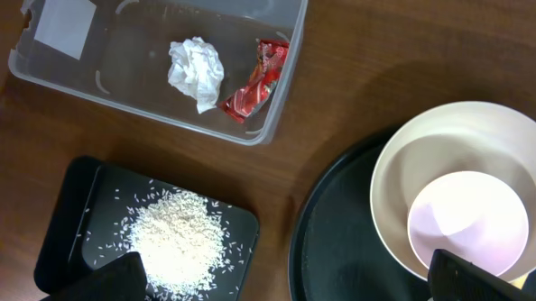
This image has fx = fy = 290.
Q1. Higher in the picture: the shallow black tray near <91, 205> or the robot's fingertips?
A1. the shallow black tray near <91, 205>

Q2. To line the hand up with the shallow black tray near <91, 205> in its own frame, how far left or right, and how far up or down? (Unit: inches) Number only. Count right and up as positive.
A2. [-11.1, -6.4]

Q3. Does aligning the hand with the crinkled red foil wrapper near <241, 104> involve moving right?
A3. no

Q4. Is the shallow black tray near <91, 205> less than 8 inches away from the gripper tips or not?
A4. no

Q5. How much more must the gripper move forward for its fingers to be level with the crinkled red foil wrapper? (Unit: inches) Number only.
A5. 11.6

